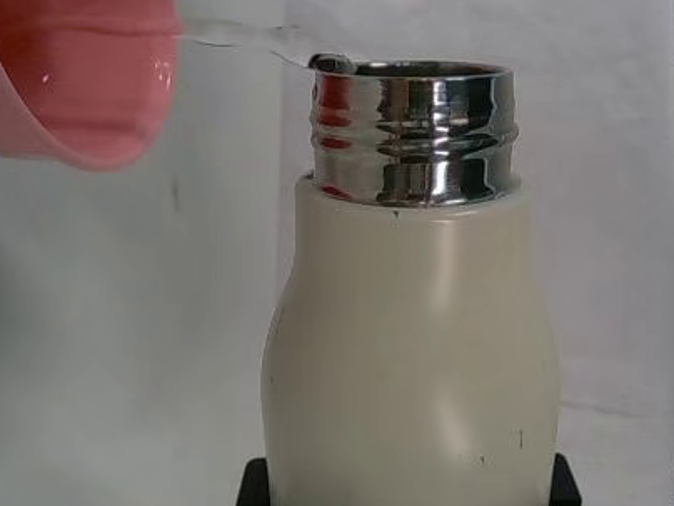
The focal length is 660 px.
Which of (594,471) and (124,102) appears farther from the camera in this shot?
(594,471)

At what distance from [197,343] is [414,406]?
259 mm

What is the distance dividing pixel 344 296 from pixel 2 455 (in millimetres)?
160

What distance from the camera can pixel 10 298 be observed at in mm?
230

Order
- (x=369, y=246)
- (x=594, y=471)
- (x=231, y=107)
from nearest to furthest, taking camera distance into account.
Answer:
(x=369, y=246)
(x=231, y=107)
(x=594, y=471)

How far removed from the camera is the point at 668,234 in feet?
1.644

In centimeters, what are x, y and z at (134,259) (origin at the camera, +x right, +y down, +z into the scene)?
(-9.2, 0.3, 30.5)

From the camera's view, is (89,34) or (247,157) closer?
(89,34)

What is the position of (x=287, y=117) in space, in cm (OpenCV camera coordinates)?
(-4.1, -11.5, 56.7)

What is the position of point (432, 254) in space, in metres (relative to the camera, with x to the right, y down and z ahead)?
(0.018, 0.000, 0.122)

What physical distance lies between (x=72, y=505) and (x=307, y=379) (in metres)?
0.174

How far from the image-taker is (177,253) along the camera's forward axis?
13.66 inches

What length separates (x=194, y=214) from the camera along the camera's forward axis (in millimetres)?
367

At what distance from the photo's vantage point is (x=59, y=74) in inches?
6.43

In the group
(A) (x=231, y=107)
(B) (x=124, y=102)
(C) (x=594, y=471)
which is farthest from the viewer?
(C) (x=594, y=471)

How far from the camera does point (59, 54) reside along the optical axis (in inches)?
6.44

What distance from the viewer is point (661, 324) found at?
0.494 m

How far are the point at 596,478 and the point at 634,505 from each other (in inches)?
1.39

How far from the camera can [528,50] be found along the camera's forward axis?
0.533 meters

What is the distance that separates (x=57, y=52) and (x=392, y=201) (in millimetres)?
96

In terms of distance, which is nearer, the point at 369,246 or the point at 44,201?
the point at 369,246

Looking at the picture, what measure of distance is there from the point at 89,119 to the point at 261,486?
0.315 ft

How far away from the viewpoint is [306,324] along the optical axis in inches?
5.39
